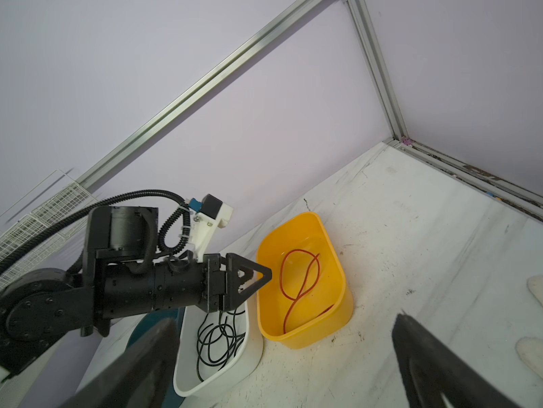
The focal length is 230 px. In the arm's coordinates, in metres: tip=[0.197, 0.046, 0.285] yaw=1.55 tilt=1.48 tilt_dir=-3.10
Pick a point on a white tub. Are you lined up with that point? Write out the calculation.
White tub: pixel (214, 381)
Spot straight below the gripper: below the image
Gap right in the image ≈ -0.272 m
Gap up in the image ≈ 0.105 m
Image right, in the arm's axes = (cos(yaw), sin(yaw)) = (cos(1.55), sin(1.55)) = (0.021, 1.000)
Image up, in the arm's axes = (-sin(yaw), cos(yaw)) = (-1.000, 0.021)
Move = gap right × image right + gap up × image up = -0.272 × (0.021, 1.000) + 0.105 × (-1.000, 0.021) = (-0.111, -0.270) m
Goal = tip + move = (0.197, 0.046) + (-0.111, -0.270) = (0.086, -0.224) m
Length of the move = √((-0.111)² + (-0.270)²) = 0.292 m
Lined up (within 0.02 m)? 0.292 ≥ 0.02, so no
